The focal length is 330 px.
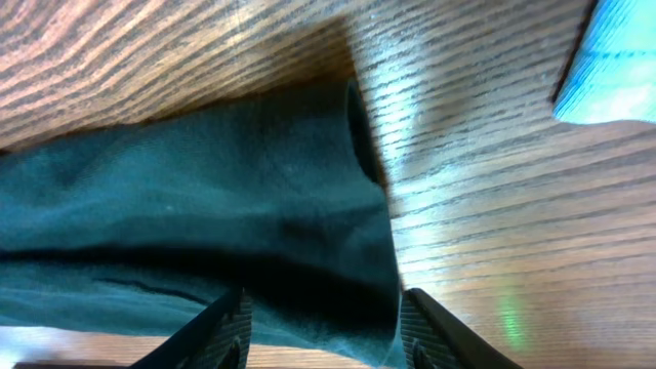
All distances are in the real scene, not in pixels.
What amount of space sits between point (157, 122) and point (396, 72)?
73mm

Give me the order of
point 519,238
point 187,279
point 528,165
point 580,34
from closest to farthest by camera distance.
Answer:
1. point 580,34
2. point 528,165
3. point 519,238
4. point 187,279

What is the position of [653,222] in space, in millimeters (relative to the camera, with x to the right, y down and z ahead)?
(102, 12, 103)

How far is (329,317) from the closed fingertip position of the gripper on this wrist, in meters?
0.052

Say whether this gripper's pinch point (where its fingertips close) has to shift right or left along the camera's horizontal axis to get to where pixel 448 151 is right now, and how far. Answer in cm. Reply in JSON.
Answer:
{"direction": "right", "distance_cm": 3.5}

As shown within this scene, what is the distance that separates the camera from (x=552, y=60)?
73 millimetres

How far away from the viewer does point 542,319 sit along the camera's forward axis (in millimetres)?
157

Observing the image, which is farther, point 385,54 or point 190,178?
point 190,178

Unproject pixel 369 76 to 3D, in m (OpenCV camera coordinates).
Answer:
(0.011, -0.026, 0.082)

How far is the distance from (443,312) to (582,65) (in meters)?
0.061

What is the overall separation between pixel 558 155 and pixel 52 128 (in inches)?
6.25

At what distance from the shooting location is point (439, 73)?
0.259ft

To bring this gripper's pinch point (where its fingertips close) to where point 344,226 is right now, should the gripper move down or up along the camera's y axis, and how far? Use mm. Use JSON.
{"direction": "up", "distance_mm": 20}

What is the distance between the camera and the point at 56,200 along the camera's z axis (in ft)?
0.403

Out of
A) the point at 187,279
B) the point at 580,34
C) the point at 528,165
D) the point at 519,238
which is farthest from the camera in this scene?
the point at 187,279

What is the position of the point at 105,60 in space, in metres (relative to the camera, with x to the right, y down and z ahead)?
(-0.060, -0.033, 0.090)

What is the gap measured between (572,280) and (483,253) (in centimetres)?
4.0

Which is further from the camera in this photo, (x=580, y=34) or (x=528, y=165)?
(x=528, y=165)

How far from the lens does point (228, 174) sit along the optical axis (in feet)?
0.325

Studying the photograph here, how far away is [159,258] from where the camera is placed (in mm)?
147

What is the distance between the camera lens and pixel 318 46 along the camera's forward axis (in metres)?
0.079

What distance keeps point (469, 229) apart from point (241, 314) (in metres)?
0.082

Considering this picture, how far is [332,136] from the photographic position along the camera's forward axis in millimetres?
84

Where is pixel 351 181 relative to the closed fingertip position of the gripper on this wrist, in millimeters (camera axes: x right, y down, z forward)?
(8, -35, 1)

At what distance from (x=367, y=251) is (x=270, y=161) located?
5.3cm

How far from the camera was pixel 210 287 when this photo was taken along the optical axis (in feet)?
0.482

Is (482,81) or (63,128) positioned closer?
(482,81)
